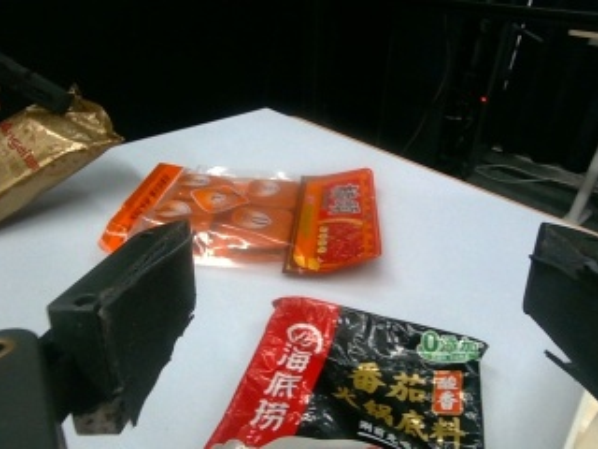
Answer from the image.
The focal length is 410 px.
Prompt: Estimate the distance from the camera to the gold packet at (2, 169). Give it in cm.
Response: 40.1

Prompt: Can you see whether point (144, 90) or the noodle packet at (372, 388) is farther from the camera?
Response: point (144, 90)

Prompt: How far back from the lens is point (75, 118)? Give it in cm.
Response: 42.7

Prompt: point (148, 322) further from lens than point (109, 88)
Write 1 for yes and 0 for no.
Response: 0

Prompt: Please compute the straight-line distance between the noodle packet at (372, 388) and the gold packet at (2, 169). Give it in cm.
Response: 39.4

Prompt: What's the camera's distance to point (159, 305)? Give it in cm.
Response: 7.9

